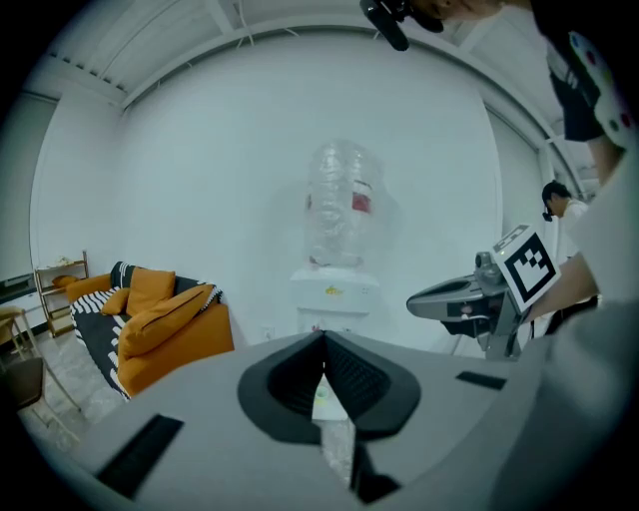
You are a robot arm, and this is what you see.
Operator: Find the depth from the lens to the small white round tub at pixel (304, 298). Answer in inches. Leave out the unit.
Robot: Small white round tub not visible.
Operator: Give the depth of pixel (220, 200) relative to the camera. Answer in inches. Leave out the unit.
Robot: 28.8
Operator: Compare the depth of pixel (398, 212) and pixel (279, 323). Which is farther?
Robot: pixel (279, 323)
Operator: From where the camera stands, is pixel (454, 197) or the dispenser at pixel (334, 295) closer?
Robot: dispenser at pixel (334, 295)
